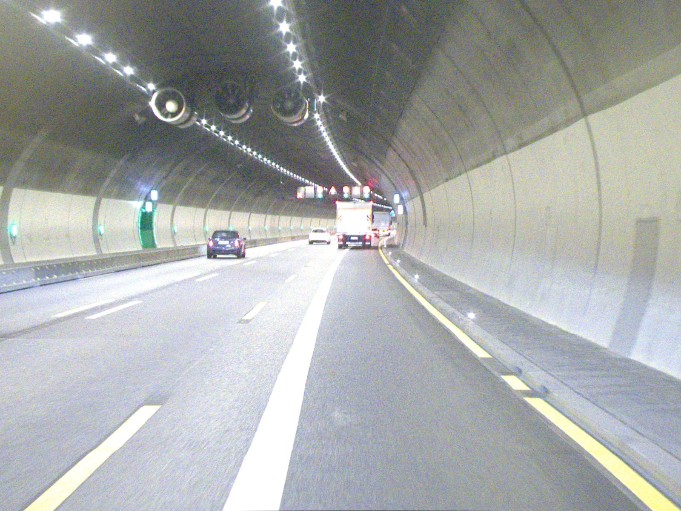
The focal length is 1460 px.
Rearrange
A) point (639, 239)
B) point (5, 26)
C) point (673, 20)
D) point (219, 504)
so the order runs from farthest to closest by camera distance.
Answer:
point (5, 26) > point (639, 239) > point (673, 20) > point (219, 504)

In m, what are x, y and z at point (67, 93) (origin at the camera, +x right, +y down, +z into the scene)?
(-9.79, -5.78, 52.40)

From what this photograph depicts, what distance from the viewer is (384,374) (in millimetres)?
15804

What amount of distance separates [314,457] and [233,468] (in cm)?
74

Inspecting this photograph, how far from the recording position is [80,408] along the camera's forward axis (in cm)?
1260

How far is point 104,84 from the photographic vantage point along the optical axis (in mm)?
55327

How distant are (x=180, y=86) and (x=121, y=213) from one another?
765 inches

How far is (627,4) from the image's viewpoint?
51.0 feet

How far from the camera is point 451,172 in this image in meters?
50.0

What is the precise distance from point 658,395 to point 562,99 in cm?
992

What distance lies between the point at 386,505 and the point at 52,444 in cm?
321

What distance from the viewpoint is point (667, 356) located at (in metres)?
15.0

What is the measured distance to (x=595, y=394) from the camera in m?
13.1

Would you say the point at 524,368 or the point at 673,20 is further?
the point at 524,368

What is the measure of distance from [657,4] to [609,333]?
5305 millimetres

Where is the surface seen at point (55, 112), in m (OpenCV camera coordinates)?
(-10.55, -5.27, 54.19)

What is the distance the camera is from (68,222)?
6638 cm

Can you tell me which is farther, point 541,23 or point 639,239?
point 541,23

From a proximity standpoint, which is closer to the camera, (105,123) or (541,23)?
(541,23)

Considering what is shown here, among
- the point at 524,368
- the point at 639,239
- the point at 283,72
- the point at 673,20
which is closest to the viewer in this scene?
the point at 673,20

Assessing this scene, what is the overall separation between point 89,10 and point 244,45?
1217cm

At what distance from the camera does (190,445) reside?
10491mm

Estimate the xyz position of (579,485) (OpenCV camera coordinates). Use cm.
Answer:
(145, 139, 886)
